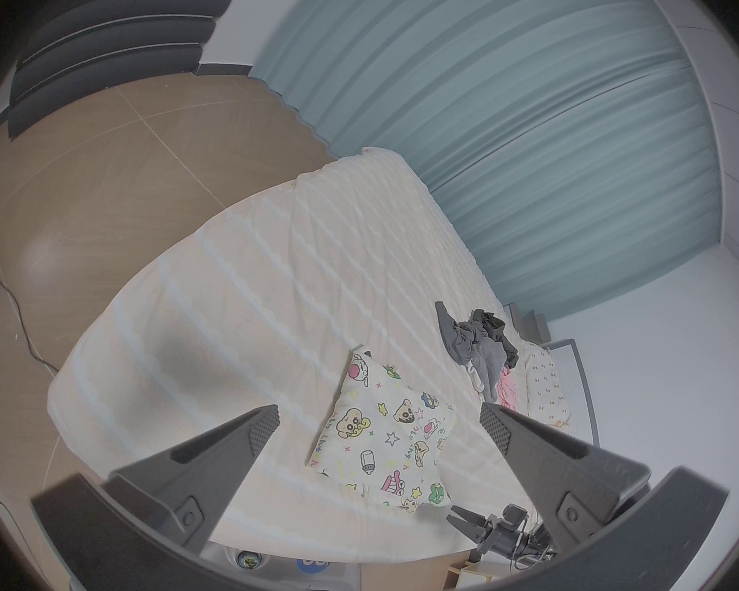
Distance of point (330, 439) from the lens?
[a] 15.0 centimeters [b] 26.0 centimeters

b

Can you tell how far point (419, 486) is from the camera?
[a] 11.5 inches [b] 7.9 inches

a

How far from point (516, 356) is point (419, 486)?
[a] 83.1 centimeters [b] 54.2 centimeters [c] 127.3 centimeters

a

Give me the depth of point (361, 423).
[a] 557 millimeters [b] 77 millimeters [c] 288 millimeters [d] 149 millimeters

c

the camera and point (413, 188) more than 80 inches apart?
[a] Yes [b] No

b

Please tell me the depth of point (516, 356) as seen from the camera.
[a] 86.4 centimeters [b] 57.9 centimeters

a

